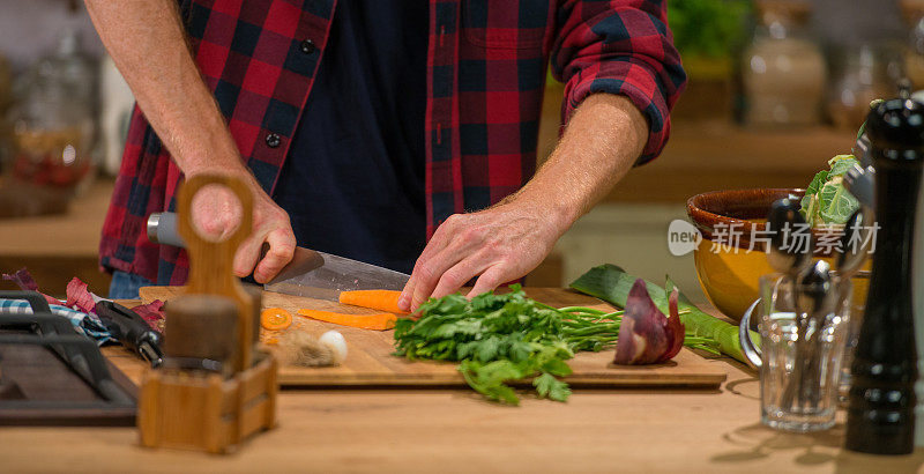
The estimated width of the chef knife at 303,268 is 0.05 meters.
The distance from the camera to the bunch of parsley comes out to 1.49 meters.
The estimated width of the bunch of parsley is 0.11 meters.
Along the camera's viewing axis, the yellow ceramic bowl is 1.63 meters out.
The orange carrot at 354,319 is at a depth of 1.66 meters.
